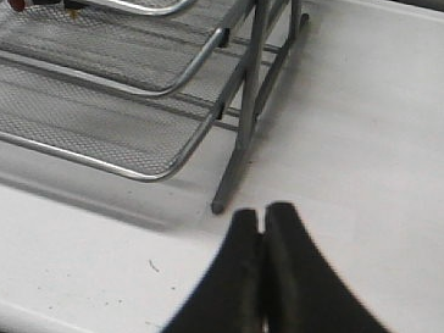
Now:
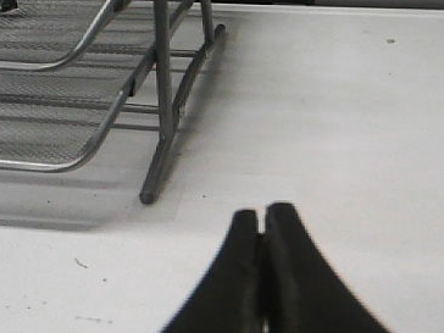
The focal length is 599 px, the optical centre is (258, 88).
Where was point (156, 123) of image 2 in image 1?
[235, 125]
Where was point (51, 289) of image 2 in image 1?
[127, 288]
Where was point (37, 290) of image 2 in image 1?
[114, 287]
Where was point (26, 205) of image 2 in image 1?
[109, 192]
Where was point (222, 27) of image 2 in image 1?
[307, 17]
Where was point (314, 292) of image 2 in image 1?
on the gripper
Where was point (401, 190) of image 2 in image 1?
out of view
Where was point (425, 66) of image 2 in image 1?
out of view
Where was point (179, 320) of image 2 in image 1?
on the gripper
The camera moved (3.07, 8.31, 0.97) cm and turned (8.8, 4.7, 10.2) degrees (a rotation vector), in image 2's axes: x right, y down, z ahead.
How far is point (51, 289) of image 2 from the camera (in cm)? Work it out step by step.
Match in image 1: (127, 288)
Lens distortion: small
With the camera's turn undone = (127, 288) rotated by (-8.8, -4.7, -10.2) degrees = (113, 429)
Parallax in y = 429 - 289 = 140 px
Pixels from centre = 429 - 88 = 341 px
Depth = (focal length × move down - pixels from centre × move ahead) / parallax = (599 × 8.31 - 341 × 0.97) / 140 = (4977.69 - 330.77) / 140 = 4646.92 / 140 = 33.2 cm
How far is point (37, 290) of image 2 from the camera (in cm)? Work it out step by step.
Match in image 1: (114, 287)
Lens distortion: small
With the camera's turn undone = (114, 287) rotated by (-8.8, -4.7, -10.2) degrees = (99, 431)
Parallax in y = 431 - 290 = 141 px
Pixels from centre = 431 - 88 = 343 px
Depth = (focal length × move down - pixels from centre × move ahead) / parallax = (599 × 8.31 - 343 × 0.97) / 141 = (4977.69 - 332.71) / 141 = 4644.98 / 141 = 32.9 cm
